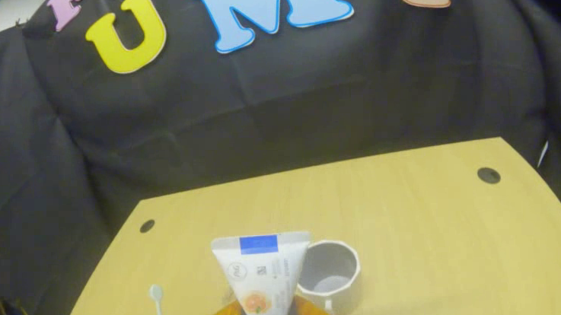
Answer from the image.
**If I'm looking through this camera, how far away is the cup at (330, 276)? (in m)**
~0.298 m

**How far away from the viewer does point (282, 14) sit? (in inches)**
~20.4 in

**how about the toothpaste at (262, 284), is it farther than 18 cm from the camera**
no

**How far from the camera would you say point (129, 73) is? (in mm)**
~656 mm

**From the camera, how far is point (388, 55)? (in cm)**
~51.2 cm

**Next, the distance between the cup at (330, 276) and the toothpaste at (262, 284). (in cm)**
~24.0 cm

